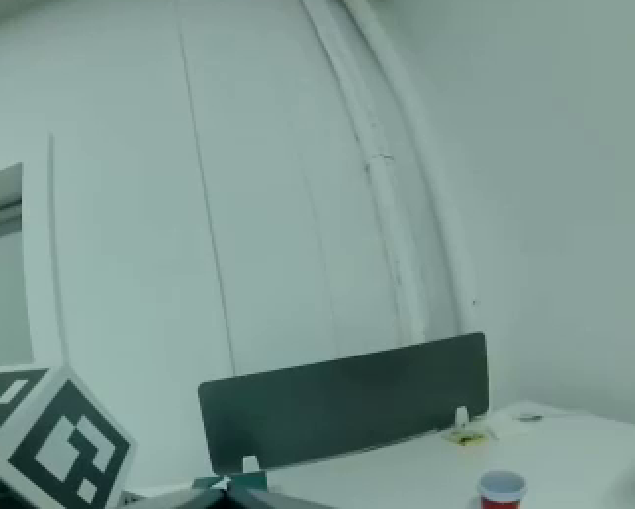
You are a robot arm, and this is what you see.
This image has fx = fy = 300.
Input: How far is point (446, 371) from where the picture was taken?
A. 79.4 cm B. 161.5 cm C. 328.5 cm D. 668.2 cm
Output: A
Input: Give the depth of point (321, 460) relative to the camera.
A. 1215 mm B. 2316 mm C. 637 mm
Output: C
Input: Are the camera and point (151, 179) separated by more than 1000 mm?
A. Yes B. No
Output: B
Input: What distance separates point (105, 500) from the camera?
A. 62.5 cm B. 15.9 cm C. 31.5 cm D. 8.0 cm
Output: D
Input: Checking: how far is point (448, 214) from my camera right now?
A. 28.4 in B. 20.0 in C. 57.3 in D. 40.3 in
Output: D
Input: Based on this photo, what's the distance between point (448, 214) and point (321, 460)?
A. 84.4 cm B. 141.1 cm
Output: A
